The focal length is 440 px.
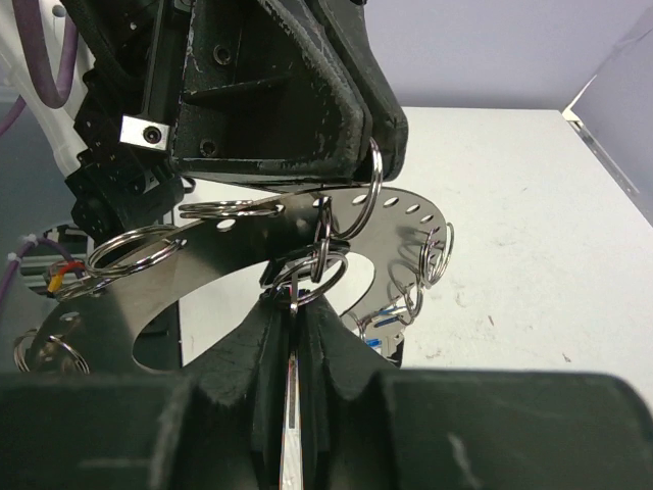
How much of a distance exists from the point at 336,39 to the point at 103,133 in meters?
0.218

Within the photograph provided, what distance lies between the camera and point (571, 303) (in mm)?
570

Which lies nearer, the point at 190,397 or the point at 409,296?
the point at 190,397

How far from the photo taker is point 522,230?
63.1 centimetres

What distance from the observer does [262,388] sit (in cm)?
8.1

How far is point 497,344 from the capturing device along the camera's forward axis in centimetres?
50.7

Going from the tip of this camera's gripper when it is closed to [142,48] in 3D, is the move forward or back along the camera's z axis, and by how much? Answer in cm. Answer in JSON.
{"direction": "forward", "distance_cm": 7.3}

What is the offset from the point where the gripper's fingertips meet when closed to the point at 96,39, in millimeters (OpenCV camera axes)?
(-105, -122, 67)

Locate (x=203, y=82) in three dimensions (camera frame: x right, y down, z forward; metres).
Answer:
(-0.038, -0.050, 0.134)

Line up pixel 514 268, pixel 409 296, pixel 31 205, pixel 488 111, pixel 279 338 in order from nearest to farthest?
pixel 279 338 → pixel 409 296 → pixel 31 205 → pixel 514 268 → pixel 488 111

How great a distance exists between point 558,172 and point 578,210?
0.276ft

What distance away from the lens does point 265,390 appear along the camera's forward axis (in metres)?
0.082

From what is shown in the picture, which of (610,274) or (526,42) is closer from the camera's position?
(610,274)

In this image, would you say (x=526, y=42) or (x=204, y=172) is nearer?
(x=204, y=172)

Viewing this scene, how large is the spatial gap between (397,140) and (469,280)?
0.498 meters

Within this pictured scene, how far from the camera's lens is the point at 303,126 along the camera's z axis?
9.6cm

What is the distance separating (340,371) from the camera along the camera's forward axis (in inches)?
3.11

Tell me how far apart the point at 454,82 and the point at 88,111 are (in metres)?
0.640

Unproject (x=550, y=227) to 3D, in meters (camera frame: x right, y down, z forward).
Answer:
(0.320, -0.026, 0.649)

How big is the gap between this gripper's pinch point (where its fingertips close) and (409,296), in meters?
0.052

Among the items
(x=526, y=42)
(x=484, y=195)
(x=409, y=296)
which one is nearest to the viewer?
(x=409, y=296)

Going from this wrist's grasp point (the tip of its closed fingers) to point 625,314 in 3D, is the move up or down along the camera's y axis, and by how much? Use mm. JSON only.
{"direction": "down", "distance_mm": 71}

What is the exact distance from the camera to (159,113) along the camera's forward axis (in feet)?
0.499

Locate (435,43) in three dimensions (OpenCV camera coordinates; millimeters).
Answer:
(165, -308, 682)

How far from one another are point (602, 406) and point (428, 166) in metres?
0.662

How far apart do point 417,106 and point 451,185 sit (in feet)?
0.668

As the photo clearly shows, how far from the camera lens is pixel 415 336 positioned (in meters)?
0.488
